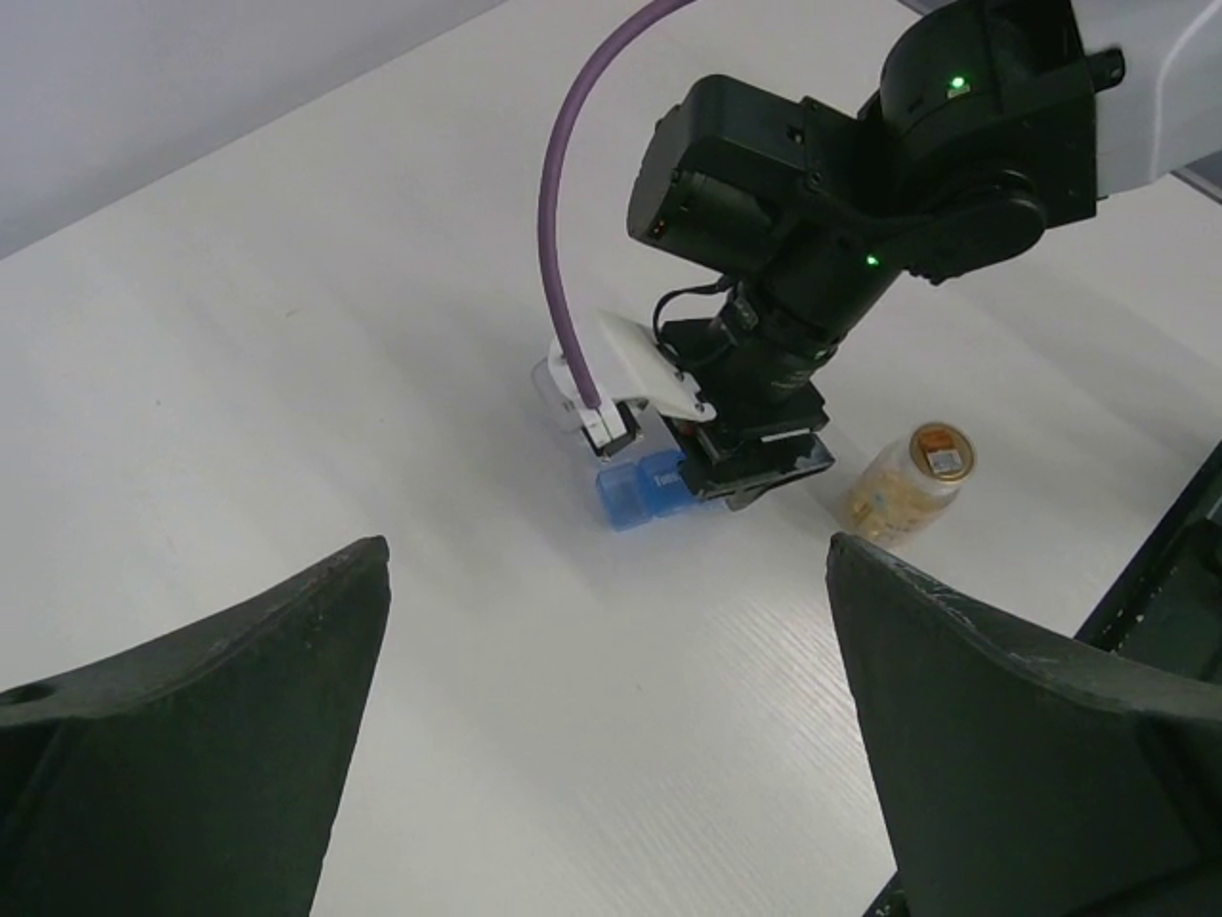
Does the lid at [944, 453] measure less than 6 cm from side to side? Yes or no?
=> Yes.
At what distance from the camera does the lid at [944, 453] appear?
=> 41 cm.
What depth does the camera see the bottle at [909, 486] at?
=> 42 cm.
